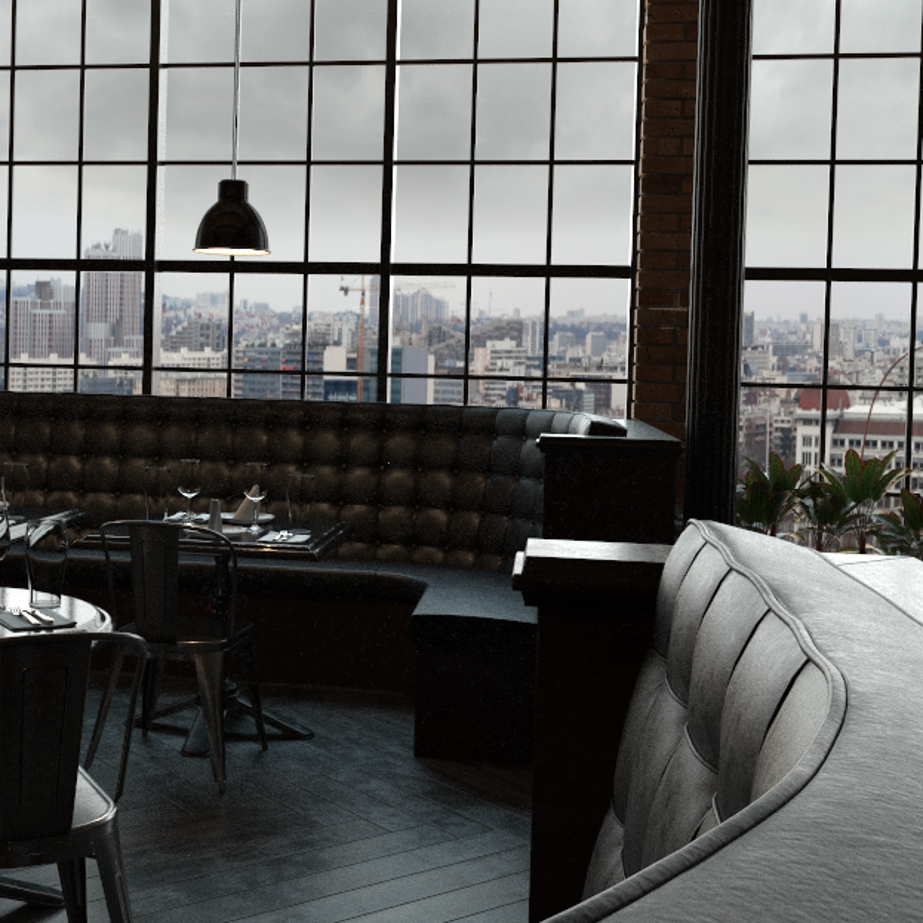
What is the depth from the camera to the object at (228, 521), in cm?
468.2
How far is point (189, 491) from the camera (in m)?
4.89
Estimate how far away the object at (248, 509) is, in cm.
511.9
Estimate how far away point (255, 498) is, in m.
4.81
